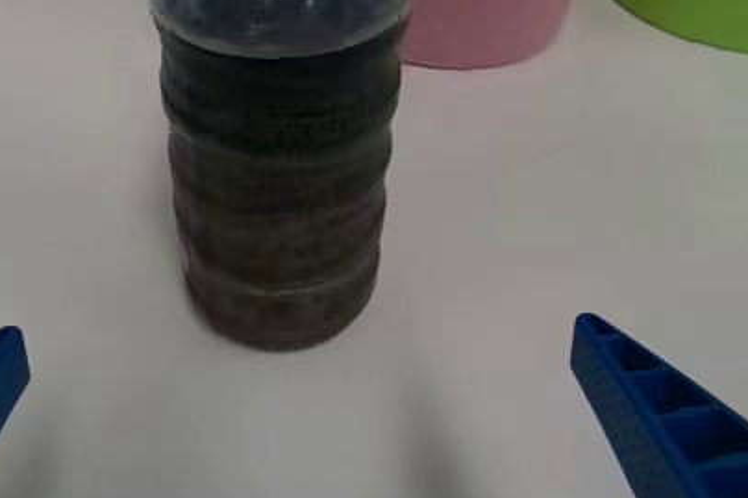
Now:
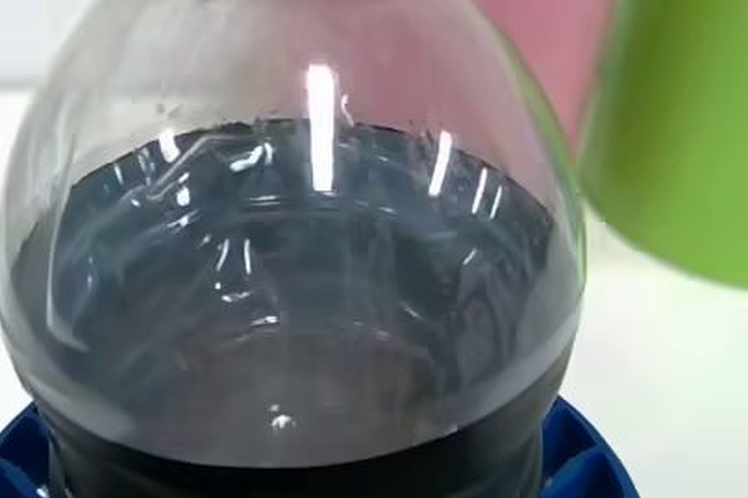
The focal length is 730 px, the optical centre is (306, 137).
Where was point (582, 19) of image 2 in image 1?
out of view
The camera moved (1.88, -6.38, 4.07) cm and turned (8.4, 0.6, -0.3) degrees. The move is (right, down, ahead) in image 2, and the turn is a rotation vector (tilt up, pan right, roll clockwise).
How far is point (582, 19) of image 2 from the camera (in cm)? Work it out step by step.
In image 1: out of view, so can't triangulate
Depth ≈ 27.2 cm
